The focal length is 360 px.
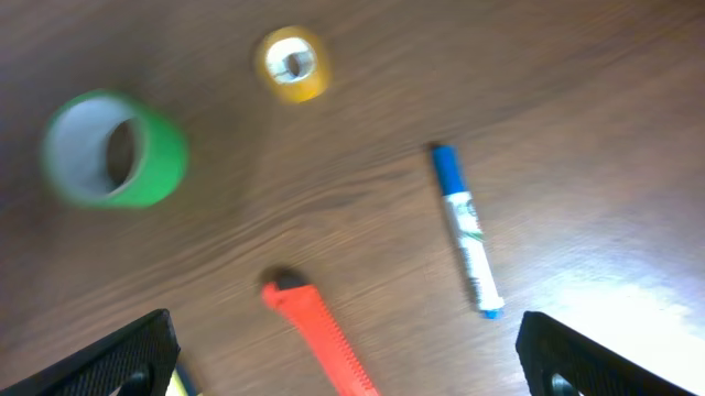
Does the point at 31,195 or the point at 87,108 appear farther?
the point at 31,195

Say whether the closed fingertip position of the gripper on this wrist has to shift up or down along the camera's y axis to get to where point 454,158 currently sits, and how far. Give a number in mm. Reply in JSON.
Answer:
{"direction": "up", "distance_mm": 65}

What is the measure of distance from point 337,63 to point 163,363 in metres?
0.273

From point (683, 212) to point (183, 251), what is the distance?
410 millimetres

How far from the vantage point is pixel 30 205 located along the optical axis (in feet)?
1.108

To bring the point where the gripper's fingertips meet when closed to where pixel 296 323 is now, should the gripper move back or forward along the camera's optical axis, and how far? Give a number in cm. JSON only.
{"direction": "forward", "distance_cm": 19.6}

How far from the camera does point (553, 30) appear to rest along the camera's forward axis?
29.0cm

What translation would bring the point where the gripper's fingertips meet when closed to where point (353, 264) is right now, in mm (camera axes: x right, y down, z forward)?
(3, 22, 205)

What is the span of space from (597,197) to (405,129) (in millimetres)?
161

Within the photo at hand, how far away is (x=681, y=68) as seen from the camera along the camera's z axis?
0.278 m

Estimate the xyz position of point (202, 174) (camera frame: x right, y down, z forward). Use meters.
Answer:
(-0.131, -0.020, 0.319)

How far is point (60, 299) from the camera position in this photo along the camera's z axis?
329mm

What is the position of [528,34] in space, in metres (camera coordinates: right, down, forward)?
(0.147, -0.134, 0.292)

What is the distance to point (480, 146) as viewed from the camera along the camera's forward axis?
0.959ft

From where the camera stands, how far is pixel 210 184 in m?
0.317

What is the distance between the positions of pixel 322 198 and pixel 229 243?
0.091 metres

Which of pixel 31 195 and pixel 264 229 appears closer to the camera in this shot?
pixel 264 229

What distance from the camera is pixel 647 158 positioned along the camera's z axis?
278mm

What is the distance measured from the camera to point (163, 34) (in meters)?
0.329

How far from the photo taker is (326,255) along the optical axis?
0.303 metres

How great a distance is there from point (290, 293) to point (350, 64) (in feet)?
0.654

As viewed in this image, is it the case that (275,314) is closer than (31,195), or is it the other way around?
(275,314)

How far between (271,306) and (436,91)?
0.229 meters

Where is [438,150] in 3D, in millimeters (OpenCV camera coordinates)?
(71, -37, 285)

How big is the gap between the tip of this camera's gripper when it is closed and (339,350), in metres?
0.214
